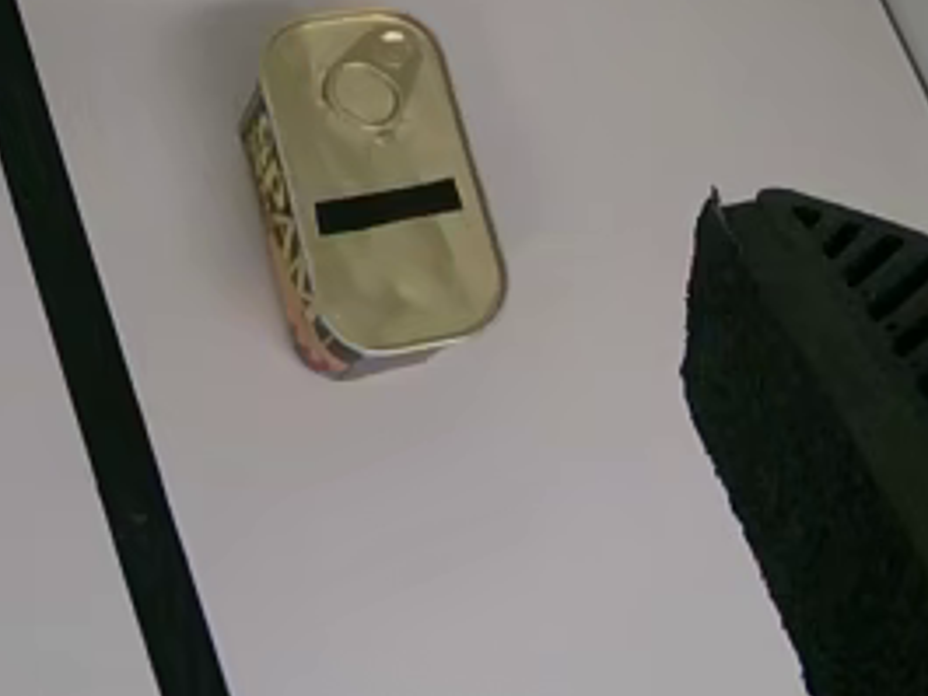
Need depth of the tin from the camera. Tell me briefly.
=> Estimated at 15 inches.
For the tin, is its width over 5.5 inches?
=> no
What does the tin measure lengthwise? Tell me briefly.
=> Approximately 4 inches.
